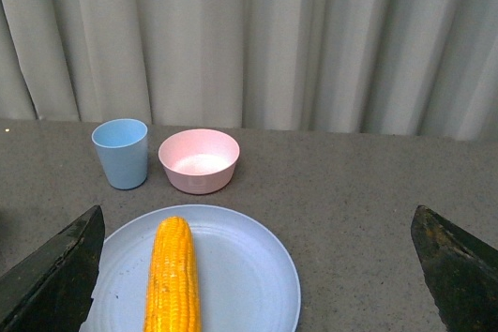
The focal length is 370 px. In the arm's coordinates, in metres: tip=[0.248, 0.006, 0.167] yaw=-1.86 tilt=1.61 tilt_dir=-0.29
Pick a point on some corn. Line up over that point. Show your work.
Corn: pixel (173, 314)
Where the gripper would land: below the image
Error right in the image ≈ -0.056 m
Error up in the image ≈ 0.132 m
Image right, in the arm's axes = (cos(yaw), sin(yaw)) = (cos(-1.86), sin(-1.86)) = (-0.285, -0.958)
Image up, in the arm's axes = (-sin(yaw), cos(yaw)) = (0.958, -0.285)
Move = error right * image right + error up * image up = -0.056 * (-0.285, -0.958) + 0.132 * (0.958, -0.285) = (0.142, 0.016) m
Target = tip + move = (0.248, 0.006) + (0.142, 0.016) = (0.390, 0.022) m
Distance to move = sqrt(0.142^2 + 0.016^2) = 0.143 m
Lined up before moving (within 0.02 m)? 0.143 >= 0.02, so no
